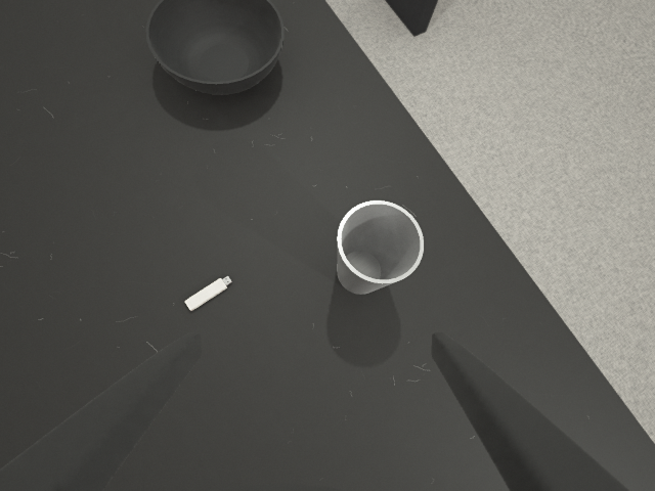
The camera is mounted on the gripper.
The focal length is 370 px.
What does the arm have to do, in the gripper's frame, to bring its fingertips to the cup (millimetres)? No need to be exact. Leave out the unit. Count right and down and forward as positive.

+54, -3, +223

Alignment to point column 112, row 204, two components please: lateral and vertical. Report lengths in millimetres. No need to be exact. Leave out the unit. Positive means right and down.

-225, -45

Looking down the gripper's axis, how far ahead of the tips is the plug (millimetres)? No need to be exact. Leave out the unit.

205

